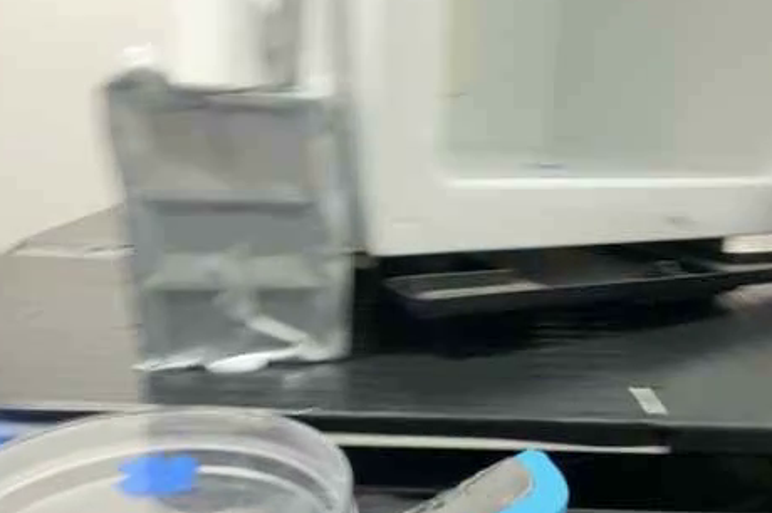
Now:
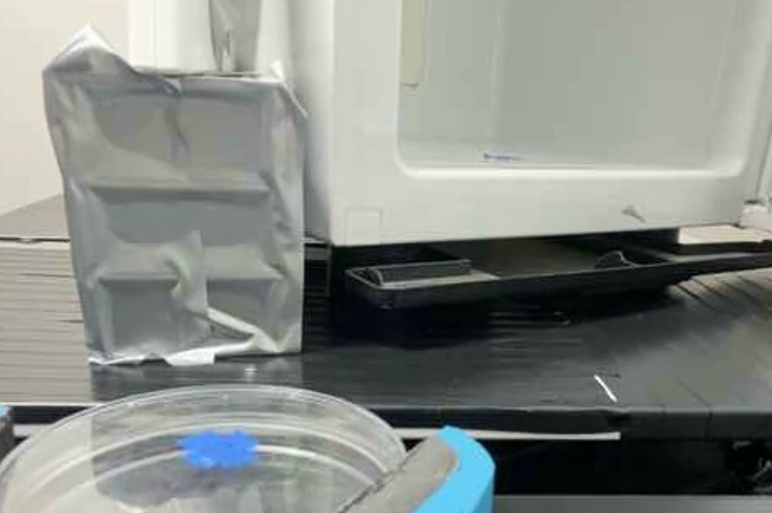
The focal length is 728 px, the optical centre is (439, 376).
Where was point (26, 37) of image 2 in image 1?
[90, 54]
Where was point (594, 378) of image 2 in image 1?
[636, 389]
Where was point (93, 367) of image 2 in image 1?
[147, 371]
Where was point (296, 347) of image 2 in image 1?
[341, 354]
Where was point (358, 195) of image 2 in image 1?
[401, 205]
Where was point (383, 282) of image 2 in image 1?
[421, 292]
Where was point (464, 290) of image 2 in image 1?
[502, 300]
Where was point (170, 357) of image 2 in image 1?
[212, 365]
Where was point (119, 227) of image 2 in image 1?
[172, 237]
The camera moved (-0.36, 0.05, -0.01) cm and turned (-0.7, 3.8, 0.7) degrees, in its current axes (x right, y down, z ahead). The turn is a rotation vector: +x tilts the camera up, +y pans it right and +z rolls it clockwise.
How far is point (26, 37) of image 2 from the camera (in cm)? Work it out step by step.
In image 1: (90, 54)
Lens distortion: small
With the camera's turn undone = (90, 54) rotated by (0.7, -3.8, -0.7) degrees = (22, 36)
Shift in x = 22 − 26 = -4 px, too small to triangulate
Depth ≈ 90.0 cm
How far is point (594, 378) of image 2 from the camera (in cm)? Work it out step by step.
In image 1: (636, 389)
Lens distortion: small
With the camera's turn undone = (636, 389) rotated by (0.7, -3.8, -0.7) degrees = (585, 378)
Shift in x = 585 − 594 = -9 px, too small to triangulate
Depth ≈ 31.0 cm
